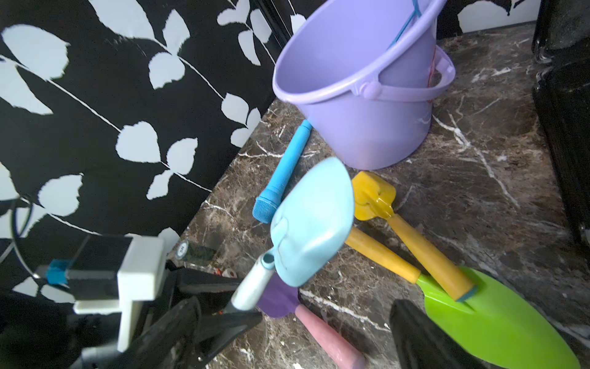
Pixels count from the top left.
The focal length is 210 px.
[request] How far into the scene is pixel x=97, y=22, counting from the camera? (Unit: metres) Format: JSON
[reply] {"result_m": 0.41}
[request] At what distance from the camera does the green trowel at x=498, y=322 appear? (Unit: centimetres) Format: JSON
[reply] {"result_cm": 19}
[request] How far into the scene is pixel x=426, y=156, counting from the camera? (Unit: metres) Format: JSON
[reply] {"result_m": 0.31}
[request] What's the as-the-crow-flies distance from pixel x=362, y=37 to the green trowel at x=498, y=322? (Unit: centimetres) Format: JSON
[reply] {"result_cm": 38}
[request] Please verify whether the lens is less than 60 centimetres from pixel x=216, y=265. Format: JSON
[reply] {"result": true}
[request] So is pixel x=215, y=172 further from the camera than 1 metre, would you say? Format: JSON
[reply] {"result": false}
